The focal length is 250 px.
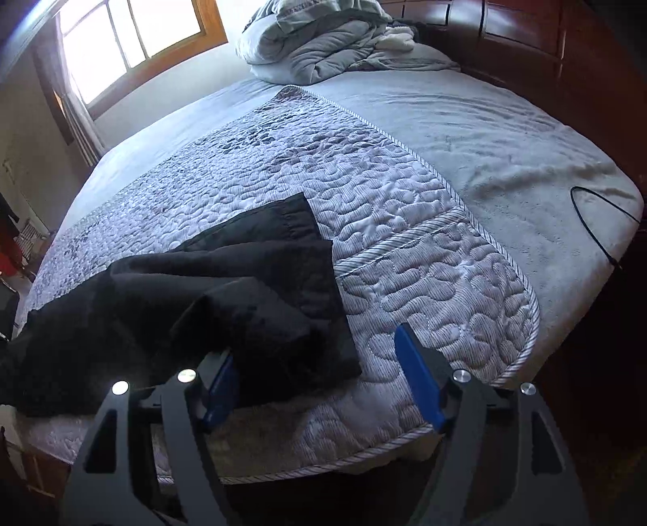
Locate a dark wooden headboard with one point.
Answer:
(525, 32)

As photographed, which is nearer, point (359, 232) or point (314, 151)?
point (359, 232)

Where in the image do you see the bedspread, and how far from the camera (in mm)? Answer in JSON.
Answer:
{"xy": [404, 226], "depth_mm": 244}

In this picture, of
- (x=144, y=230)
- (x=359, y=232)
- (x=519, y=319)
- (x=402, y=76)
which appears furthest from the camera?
(x=402, y=76)

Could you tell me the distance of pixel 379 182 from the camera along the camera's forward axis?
0.282m

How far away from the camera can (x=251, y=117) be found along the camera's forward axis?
0.598 meters

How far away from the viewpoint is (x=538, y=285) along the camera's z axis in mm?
179

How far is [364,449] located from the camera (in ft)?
0.466

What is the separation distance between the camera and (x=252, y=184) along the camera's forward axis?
0.346 metres

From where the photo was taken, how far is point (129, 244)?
1.130 ft

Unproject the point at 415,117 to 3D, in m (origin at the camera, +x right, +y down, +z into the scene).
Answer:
(0.176, -0.292, 0.404)

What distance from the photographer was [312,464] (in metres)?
0.141

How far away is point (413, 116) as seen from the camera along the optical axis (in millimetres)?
406

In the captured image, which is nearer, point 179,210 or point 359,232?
point 359,232

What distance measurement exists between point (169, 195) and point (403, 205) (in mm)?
436

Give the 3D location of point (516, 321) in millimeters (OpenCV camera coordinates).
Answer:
(168, 50, 168)

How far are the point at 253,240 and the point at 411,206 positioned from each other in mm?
172

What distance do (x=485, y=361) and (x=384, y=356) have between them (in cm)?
8.3

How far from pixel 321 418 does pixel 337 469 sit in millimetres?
46

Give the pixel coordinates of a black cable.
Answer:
(584,222)
